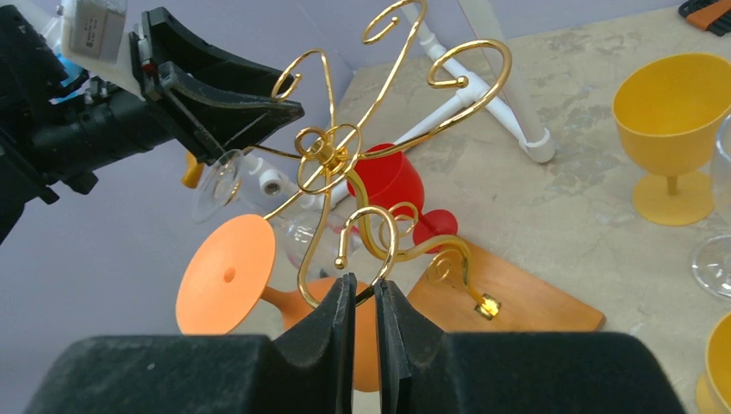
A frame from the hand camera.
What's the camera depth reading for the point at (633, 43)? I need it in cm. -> 53 cm
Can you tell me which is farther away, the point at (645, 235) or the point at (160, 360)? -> the point at (645, 235)
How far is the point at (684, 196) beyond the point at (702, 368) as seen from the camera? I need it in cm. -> 7 cm
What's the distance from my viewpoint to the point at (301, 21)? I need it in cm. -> 85 cm
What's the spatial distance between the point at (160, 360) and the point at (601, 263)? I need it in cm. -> 48 cm
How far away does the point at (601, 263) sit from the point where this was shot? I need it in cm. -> 42 cm
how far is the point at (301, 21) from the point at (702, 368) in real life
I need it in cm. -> 90 cm
